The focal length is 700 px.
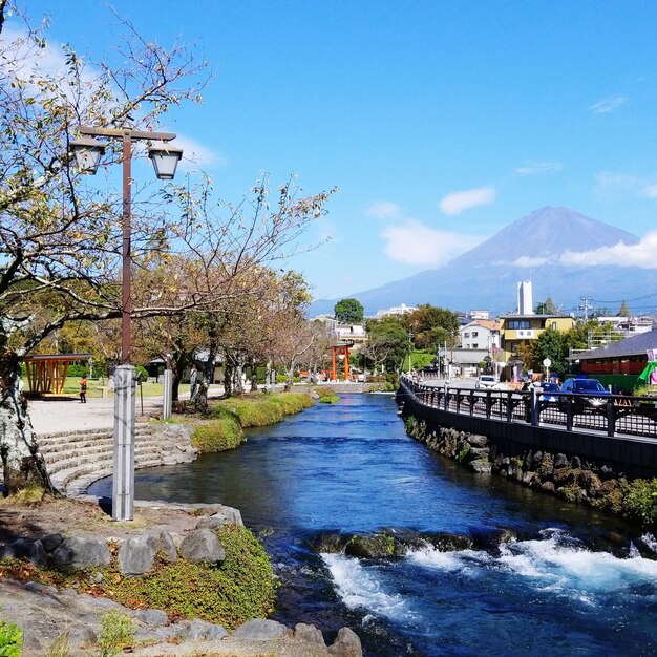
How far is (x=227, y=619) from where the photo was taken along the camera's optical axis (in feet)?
30.1

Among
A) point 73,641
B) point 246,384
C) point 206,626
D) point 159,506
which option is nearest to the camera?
point 73,641

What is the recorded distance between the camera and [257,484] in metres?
21.0

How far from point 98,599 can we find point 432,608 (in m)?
5.11

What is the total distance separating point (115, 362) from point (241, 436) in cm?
1686

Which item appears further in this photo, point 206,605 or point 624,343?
point 624,343

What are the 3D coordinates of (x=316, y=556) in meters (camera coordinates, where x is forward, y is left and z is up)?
(13.37, 0.23, -4.35)

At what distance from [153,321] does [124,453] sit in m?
19.4

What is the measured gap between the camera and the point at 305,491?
2017 cm

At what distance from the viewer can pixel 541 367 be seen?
75062 millimetres

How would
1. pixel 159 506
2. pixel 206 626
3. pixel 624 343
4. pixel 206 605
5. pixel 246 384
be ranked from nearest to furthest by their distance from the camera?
1. pixel 206 626
2. pixel 206 605
3. pixel 159 506
4. pixel 624 343
5. pixel 246 384

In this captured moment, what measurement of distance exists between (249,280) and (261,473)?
423 inches

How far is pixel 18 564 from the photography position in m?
8.73

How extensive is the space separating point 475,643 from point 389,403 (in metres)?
60.4

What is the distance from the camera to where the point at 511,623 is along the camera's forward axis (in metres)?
10.1

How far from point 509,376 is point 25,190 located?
7455cm

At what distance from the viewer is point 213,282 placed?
47.7ft

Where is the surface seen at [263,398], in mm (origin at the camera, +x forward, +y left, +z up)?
(49656, 4574, -4945)

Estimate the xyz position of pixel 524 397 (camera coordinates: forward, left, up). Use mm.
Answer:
(23891, -6673, -2344)

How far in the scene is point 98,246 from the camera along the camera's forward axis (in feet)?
33.8

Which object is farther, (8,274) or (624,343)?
(624,343)

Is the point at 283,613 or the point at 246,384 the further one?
the point at 246,384

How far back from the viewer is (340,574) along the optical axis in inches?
486
